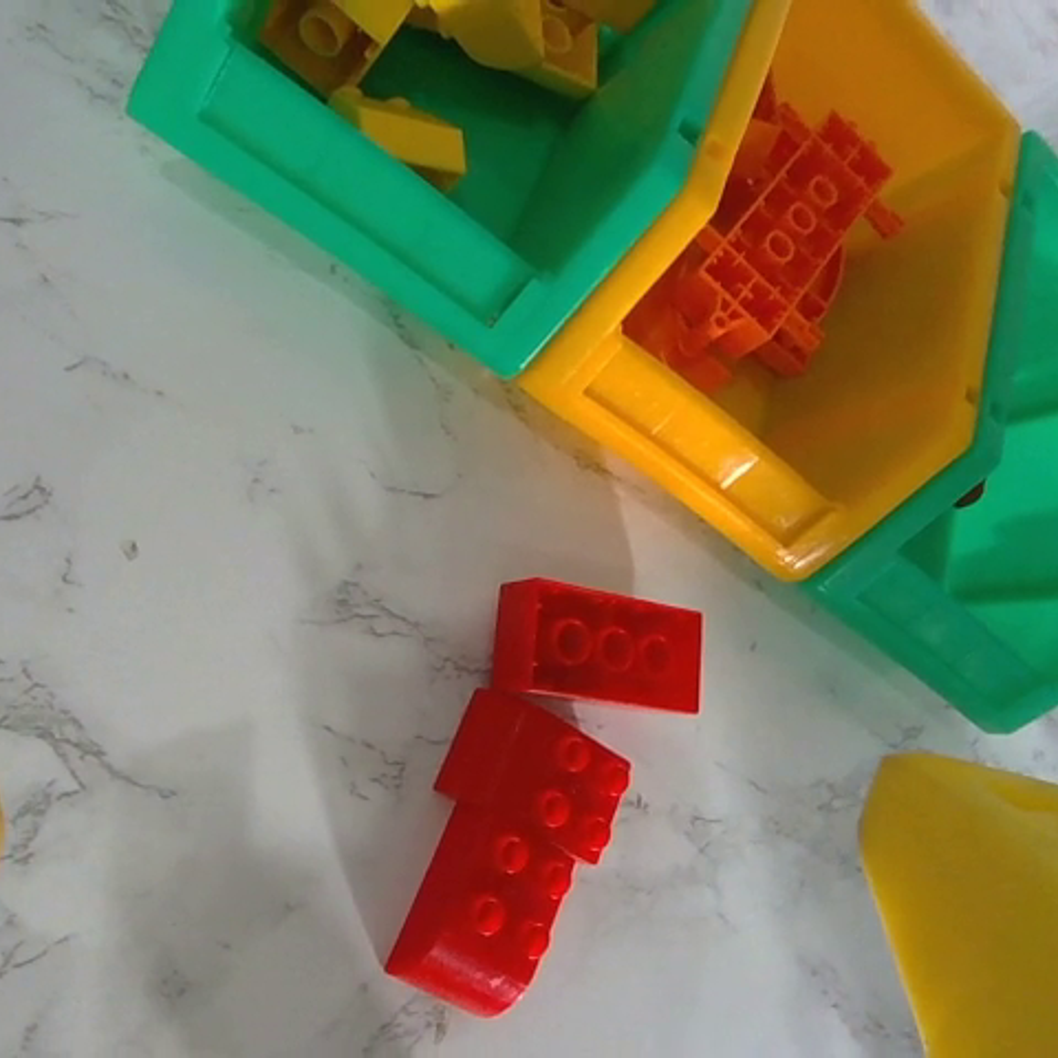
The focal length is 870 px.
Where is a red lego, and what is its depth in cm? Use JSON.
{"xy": [567, 640], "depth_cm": 24.6}
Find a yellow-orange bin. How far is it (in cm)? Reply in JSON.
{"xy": [876, 406], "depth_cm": 27.9}
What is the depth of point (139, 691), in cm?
20.9
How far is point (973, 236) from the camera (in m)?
0.285
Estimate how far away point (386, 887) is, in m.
0.229
